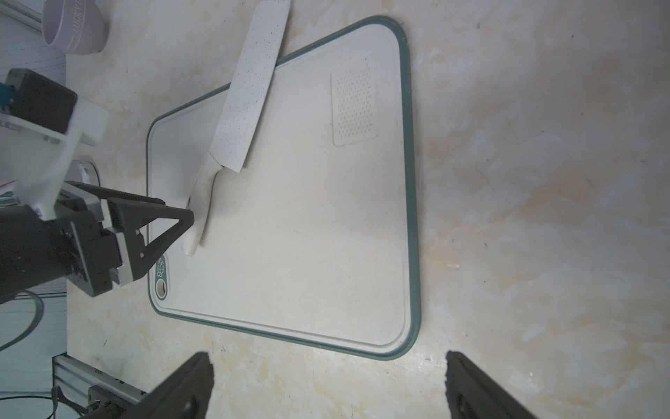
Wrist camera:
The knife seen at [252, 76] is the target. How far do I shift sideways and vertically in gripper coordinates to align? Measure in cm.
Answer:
Left by 9.6 centimeters and up by 10.2 centimeters.
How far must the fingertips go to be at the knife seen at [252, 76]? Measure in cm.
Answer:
29.0 centimeters.
